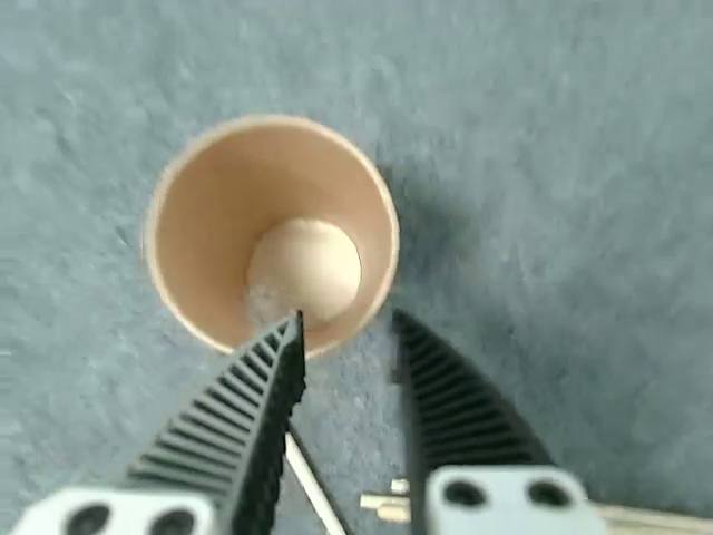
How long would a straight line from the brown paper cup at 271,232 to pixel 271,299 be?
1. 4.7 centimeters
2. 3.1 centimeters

2.

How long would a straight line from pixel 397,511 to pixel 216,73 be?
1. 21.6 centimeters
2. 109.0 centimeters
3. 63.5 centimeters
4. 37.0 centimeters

1.

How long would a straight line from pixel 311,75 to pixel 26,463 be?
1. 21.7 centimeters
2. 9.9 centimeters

1.

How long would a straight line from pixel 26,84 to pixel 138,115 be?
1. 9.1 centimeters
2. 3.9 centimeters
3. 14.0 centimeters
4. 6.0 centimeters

4.

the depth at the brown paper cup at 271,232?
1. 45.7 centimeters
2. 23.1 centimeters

2.

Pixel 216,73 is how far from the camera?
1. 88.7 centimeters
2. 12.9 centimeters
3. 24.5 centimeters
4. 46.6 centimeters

3.

